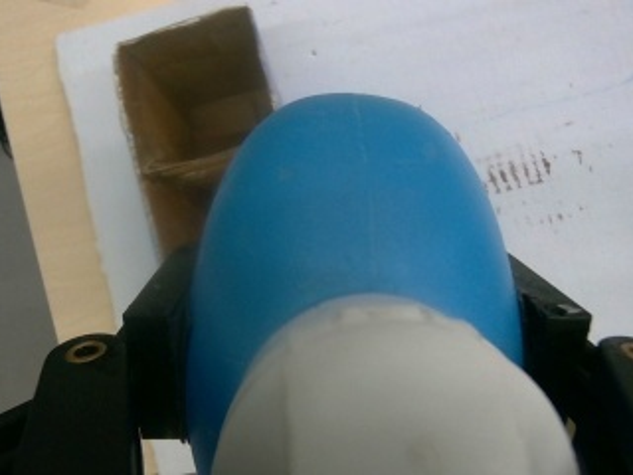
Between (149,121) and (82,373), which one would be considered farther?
(149,121)

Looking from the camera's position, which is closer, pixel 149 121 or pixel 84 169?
pixel 149 121

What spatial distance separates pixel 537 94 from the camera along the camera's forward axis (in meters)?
0.453

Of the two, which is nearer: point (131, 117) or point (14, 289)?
point (131, 117)

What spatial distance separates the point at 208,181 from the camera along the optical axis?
37.9cm

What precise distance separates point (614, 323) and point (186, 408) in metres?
0.506

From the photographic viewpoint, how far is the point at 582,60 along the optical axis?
1.482ft

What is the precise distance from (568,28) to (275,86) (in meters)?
0.306

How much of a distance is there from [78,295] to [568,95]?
57.5 cm

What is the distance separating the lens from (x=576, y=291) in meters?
0.457

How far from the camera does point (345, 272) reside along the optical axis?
7.2 cm

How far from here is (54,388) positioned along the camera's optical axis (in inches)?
2.42

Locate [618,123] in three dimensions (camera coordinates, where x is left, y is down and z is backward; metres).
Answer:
(-0.308, -0.116, -0.453)

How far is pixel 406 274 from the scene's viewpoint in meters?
0.073

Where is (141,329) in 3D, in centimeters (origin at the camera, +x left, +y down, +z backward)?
(3.1, 1.6, -7.5)

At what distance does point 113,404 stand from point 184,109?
1.364 feet

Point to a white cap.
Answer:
(388, 394)

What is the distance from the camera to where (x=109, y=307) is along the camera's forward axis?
0.477 meters
